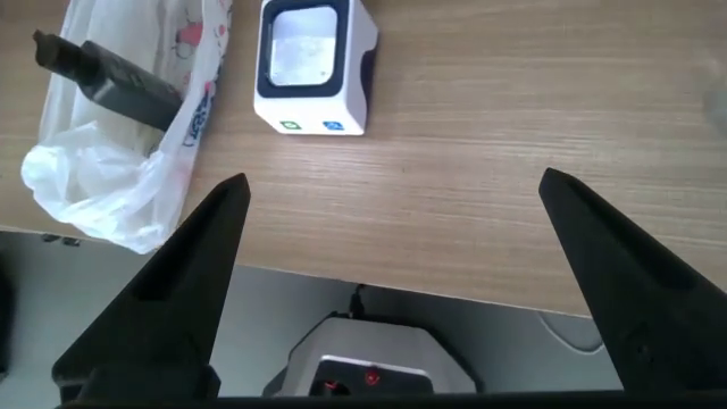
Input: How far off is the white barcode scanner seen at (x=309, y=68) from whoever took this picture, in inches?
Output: 12.4
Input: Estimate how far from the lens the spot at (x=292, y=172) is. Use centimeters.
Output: 36.4
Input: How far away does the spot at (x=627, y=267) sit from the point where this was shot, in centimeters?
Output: 8.0
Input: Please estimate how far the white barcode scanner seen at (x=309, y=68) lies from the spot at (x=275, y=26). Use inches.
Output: 2.2
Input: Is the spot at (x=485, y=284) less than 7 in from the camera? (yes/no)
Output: no
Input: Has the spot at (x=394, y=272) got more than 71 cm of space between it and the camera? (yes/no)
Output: no
